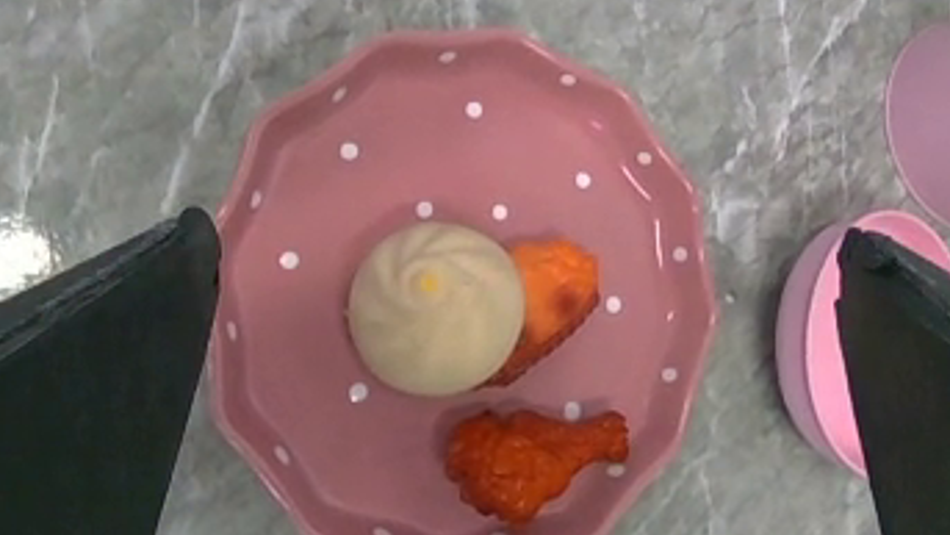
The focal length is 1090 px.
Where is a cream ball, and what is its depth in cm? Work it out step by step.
Pixel: (438, 300)
Edge pixels: (347, 309), (522, 309)
Apparent span = 522 - 347 = 175 px
Actual span ≈ 5.8 cm
Depth = focal length * actual span / apparent span = 1090 * 5.8 / 175 = 36.1 cm
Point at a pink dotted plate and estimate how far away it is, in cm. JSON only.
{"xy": [475, 128], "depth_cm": 41.4}
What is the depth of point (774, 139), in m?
0.486
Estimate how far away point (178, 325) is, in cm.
13.6
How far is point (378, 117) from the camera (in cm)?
39.8
